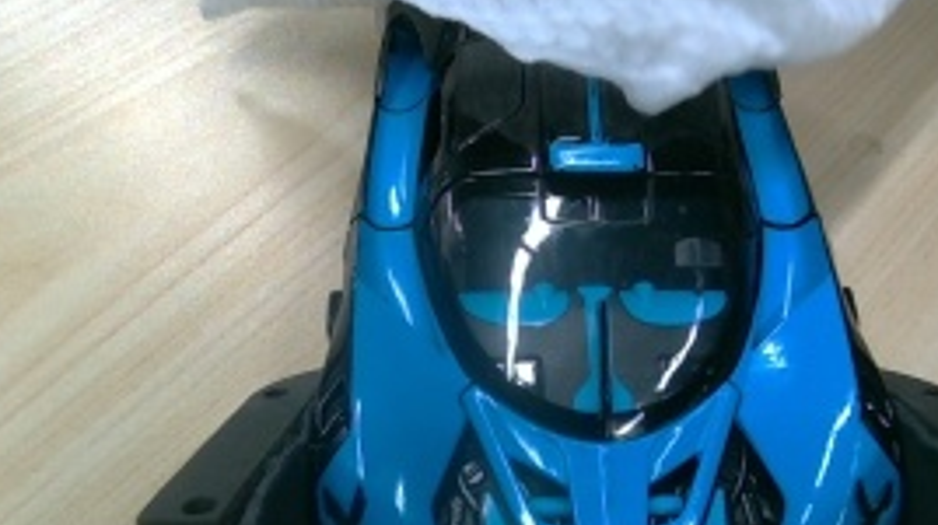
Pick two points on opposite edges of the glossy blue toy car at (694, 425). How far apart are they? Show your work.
Physical size ≈ 6.0 cm
Endpoints: (329, 361), (894, 461)
Apparent size = √((894 - 329)² + (461 - 361)²) = 574 px
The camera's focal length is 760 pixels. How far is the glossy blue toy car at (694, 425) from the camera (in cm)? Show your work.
Distance = focal length × physical size / apparent size = 760 × 6.0 / 574 = 7.9 cm
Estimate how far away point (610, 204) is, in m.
0.091
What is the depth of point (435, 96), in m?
0.102
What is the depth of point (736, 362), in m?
0.088
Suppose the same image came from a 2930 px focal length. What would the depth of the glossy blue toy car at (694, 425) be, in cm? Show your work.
Distance = focal length × physical size / apparent size = 2930 × 6.0 / 574 = 30.6 cm
